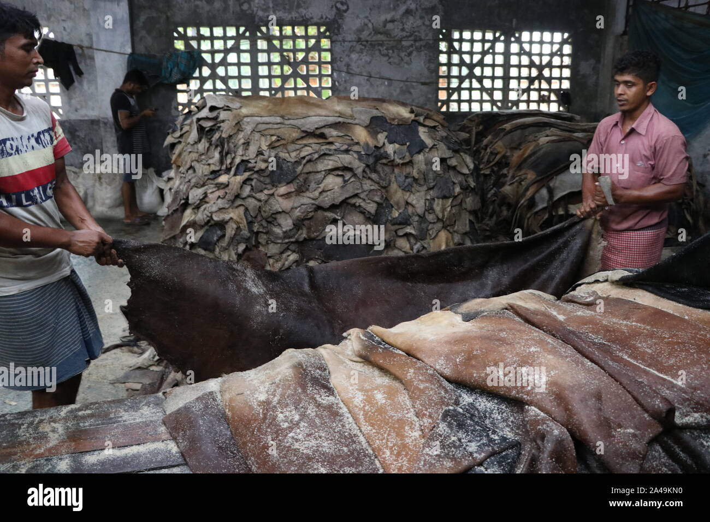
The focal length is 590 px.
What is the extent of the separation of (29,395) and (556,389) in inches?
123

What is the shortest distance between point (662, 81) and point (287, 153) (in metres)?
4.87

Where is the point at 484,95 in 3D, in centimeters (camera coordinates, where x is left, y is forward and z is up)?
(-187, 853, 238)

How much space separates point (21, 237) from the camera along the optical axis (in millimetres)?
2102

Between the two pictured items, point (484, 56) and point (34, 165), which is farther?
point (484, 56)

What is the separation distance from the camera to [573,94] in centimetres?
859

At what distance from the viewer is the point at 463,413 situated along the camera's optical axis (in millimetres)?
1528

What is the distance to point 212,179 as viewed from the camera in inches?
161

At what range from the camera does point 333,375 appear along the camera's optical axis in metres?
1.71

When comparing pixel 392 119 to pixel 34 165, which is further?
pixel 392 119

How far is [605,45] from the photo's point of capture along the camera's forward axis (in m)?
8.37

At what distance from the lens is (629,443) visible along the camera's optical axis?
1.43 meters

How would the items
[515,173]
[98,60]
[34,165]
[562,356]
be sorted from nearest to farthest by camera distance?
1. [562,356]
2. [34,165]
3. [515,173]
4. [98,60]

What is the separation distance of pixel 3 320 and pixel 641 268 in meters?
2.71

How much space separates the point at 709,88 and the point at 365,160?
13.8 ft

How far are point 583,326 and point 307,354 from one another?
0.89 meters

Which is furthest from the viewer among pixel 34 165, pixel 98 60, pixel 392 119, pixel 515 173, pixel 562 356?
pixel 98 60

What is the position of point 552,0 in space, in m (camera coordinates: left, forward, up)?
(-2.73, 8.19, 3.59)

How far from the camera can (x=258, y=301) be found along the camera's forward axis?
2.56m

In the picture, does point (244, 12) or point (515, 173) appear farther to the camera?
point (244, 12)

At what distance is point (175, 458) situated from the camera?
1471 millimetres

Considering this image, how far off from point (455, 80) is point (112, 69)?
4.60 m

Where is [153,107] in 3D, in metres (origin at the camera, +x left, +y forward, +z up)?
(2.69, 7.91, 2.05)
